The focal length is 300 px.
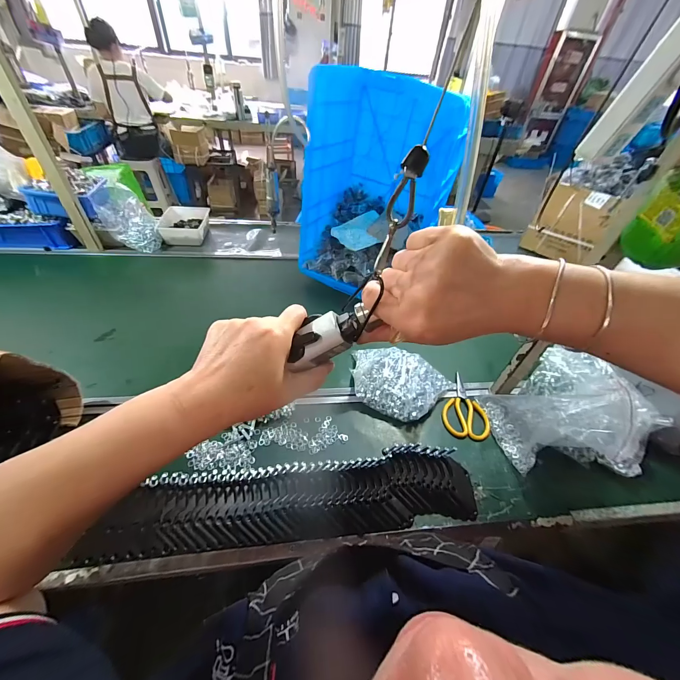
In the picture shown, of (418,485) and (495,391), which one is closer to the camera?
(418,485)

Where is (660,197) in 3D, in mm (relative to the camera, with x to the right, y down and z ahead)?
(400, -177, 370)

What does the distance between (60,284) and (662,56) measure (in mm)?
1454

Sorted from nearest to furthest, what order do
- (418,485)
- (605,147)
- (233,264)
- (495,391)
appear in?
1. (605,147)
2. (418,485)
3. (495,391)
4. (233,264)

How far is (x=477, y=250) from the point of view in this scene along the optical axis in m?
0.191

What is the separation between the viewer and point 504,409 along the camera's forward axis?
2.281 ft

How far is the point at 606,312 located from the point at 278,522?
0.538 m

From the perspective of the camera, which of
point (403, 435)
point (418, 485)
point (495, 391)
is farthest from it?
point (495, 391)

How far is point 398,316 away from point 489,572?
219 mm

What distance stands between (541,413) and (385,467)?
356 mm

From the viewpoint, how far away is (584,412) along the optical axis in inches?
23.02

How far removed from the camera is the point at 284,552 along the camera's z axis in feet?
1.633

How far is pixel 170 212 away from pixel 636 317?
1.401 meters

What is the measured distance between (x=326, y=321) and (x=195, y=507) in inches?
18.46

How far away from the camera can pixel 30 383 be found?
52.6cm

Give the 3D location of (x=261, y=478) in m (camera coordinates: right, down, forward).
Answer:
(-0.144, 0.254, 0.544)

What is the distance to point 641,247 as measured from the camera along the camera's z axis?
1.313 ft

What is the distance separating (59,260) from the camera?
97.3 centimetres

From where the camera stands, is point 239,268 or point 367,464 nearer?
point 367,464

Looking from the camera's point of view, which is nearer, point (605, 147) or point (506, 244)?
point (605, 147)

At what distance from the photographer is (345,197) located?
1.023 meters

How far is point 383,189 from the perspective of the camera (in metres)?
1.033

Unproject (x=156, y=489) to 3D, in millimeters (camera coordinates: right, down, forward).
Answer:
(-319, 260, 518)
